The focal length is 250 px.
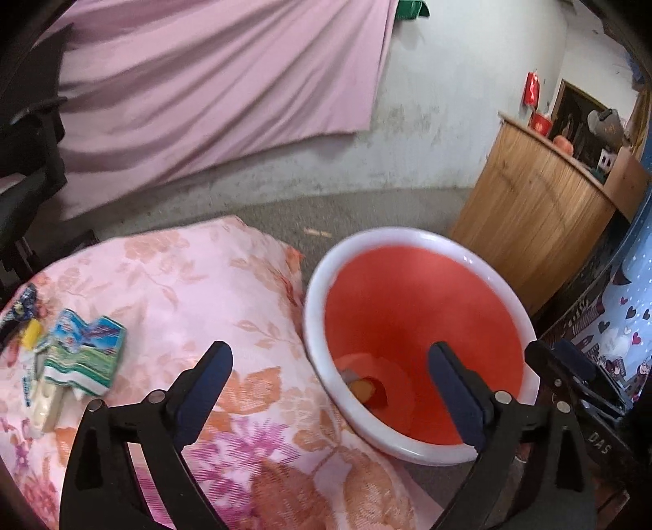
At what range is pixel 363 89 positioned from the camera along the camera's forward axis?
2.738 feet

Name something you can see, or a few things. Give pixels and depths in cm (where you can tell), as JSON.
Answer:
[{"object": "blue-green wrapper", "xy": [87, 351]}, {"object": "pink sheet", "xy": [212, 90], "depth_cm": 61.2}, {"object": "pink floral cloth", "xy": [183, 294], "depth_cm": 18.8}, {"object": "curved wooden cabinet", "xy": [534, 212], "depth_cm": 48.1}]

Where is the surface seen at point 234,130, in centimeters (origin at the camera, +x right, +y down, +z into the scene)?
(-33.7, -52.9, 75.6)

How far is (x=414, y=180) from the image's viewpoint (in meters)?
1.571

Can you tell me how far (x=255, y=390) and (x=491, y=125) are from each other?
93.49 inches

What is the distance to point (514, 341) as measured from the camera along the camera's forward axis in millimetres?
239

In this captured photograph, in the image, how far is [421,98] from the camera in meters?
1.073

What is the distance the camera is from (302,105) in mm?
809

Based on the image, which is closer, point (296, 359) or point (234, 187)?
point (296, 359)

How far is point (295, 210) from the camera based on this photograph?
116.2 cm

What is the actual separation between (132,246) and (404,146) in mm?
1465

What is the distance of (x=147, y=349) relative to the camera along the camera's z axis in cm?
14.9

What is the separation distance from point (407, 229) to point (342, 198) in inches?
41.28

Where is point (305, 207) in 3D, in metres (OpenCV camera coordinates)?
(-0.102, -0.331, 1.189)

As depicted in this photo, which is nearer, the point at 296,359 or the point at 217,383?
the point at 217,383

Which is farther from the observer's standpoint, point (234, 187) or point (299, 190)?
point (299, 190)

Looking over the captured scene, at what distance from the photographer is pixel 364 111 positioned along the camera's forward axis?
914 millimetres

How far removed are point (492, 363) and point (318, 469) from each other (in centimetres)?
27.0
